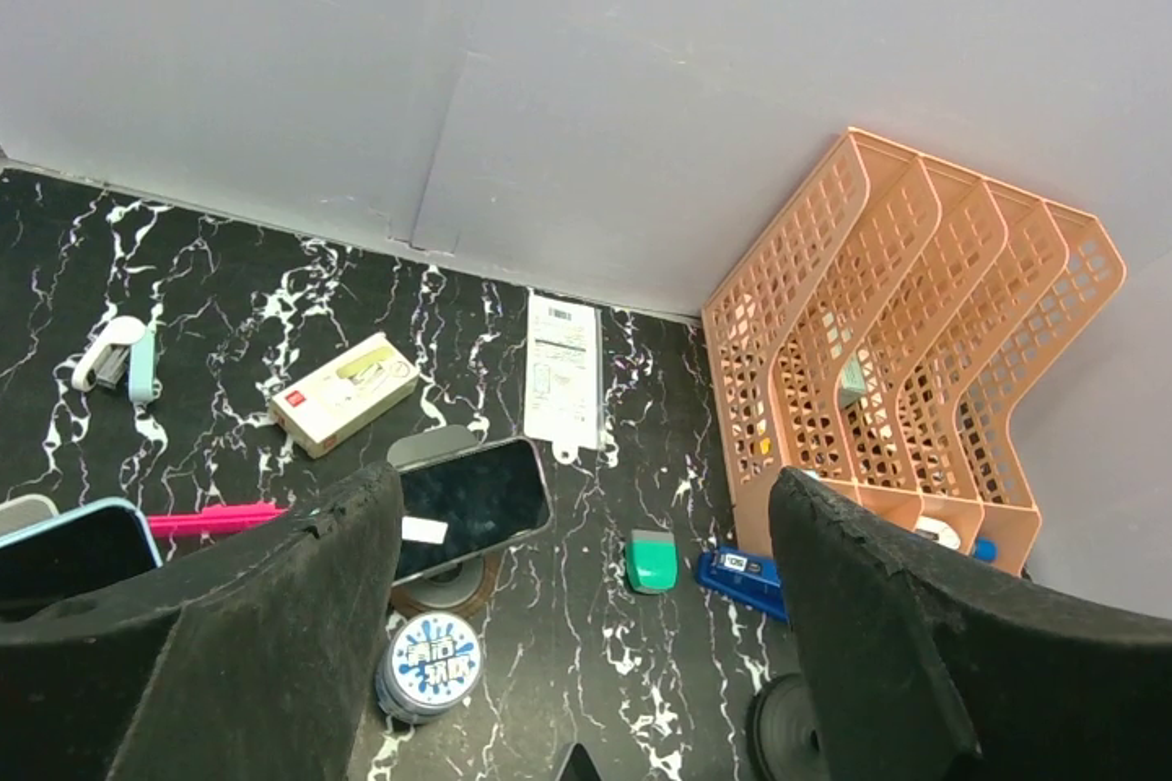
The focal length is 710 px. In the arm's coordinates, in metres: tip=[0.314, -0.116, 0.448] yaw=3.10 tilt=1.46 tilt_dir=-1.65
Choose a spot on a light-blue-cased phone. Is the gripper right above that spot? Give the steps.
Light-blue-cased phone: at (31, 562)
Spot straight below the gripper: (358, 740)
Offset right in the image ≈ -0.196 m
Offset up in the image ≈ 0.064 m
Image right, in the arm's axes = (cos(yaw), sin(yaw)) = (cos(3.10), sin(3.10)) = (-0.999, 0.042)
Image up, in the arm's axes = (-sin(yaw), cos(yaw)) = (-0.042, -0.999)
Move = offset right * image right + offset up * image up = -0.196 * (-0.999, 0.042) + 0.064 * (-0.042, -0.999) = (0.193, -0.072) m
Goal = tip + move = (0.314, -0.116) + (0.193, -0.072) = (0.507, -0.188) m
Length of the move = sqrt(0.193^2 + (-0.072)^2) = 0.206 m
Lined up (within 0.02 m)? 0.206 >= 0.02, so no
